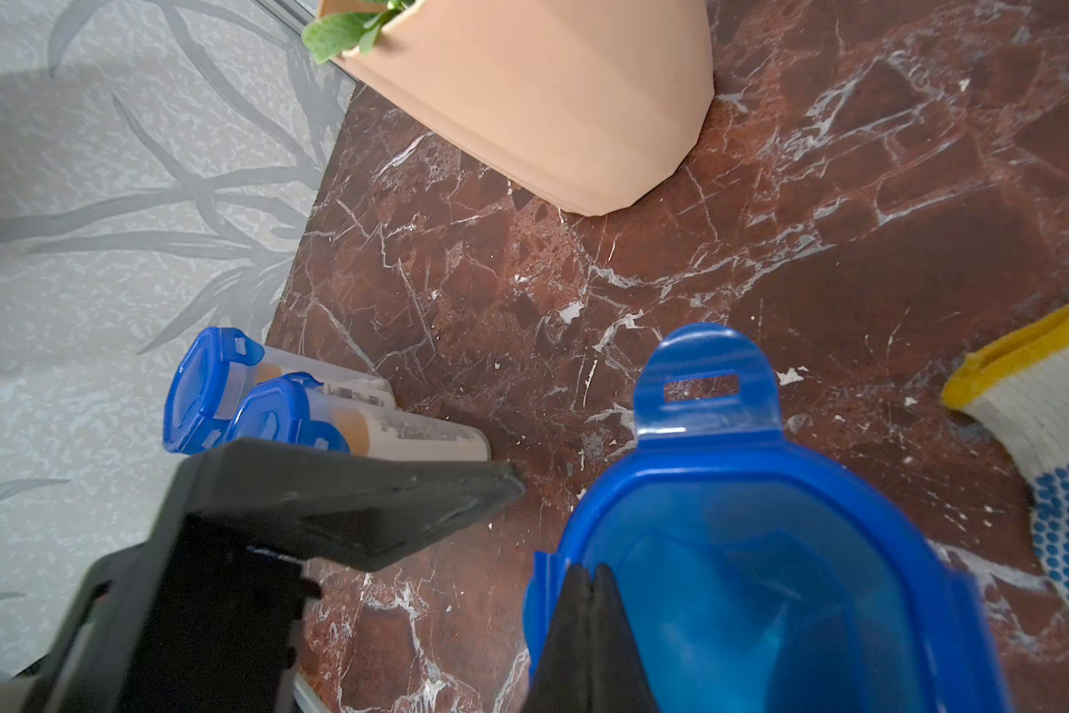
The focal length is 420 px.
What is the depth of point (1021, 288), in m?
0.19
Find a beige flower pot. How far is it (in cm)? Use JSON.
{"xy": [551, 63], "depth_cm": 19.5}
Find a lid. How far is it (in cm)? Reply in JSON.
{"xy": [222, 347], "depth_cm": 29.6}
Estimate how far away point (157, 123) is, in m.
0.56
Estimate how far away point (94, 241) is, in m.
0.53
